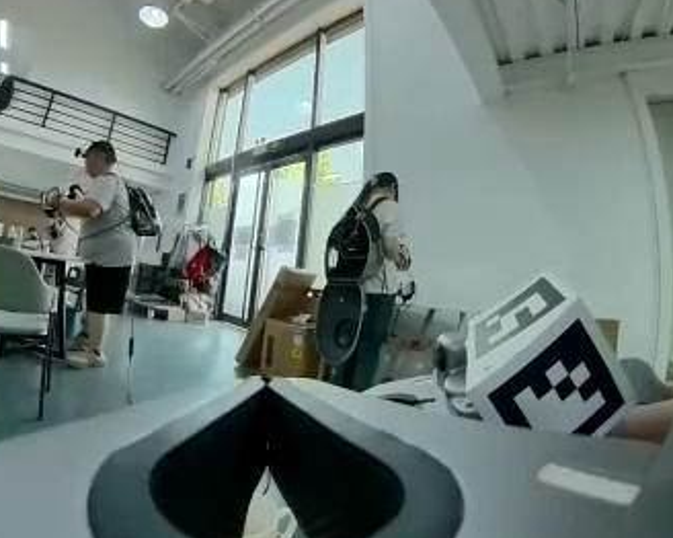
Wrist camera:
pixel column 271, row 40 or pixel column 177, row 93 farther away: pixel column 177, row 93
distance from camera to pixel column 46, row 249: 2.57 m
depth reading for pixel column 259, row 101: 4.45 m
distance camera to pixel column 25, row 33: 2.59 m
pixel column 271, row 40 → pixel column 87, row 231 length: 3.99 m
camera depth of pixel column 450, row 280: 2.45 m
